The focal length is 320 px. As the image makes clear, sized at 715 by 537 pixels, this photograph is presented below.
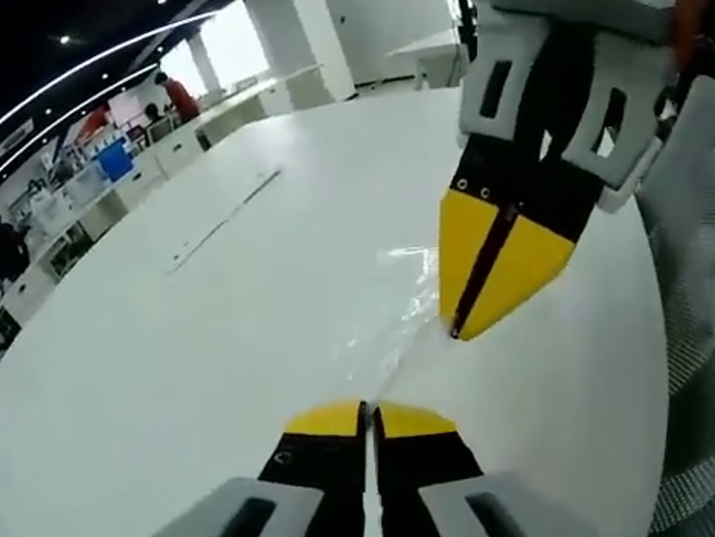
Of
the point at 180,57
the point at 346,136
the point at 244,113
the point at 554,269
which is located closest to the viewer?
the point at 554,269

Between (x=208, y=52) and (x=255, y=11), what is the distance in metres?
1.801

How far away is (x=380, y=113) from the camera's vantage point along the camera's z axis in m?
0.703

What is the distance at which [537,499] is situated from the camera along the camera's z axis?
47mm

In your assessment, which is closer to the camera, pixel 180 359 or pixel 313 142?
pixel 180 359

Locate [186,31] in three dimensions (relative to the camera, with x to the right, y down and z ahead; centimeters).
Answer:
(-340.8, -456.3, 436.5)

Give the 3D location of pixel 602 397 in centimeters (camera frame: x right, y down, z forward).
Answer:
(15.7, 8.7, 15.1)

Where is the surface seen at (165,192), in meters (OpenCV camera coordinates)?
(-0.578, -0.217, 0.824)

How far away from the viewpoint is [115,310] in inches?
16.31

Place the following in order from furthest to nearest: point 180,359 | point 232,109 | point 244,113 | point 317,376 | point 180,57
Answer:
point 180,57
point 244,113
point 232,109
point 180,359
point 317,376

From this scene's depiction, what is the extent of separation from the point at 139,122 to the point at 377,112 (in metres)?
5.278

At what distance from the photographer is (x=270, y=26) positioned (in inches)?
142.39

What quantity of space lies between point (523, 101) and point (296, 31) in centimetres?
472.7

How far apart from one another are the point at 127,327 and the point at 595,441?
0.527 m

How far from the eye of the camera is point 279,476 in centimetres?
6.4

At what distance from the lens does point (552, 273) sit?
91mm

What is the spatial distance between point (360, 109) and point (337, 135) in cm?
18.8

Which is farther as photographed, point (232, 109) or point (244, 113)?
point (244, 113)

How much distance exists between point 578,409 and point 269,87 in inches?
138.48

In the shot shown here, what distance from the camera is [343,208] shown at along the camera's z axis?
0.418 meters

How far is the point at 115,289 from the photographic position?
1.549 feet

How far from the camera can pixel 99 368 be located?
12.61 inches

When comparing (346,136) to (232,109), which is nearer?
(346,136)
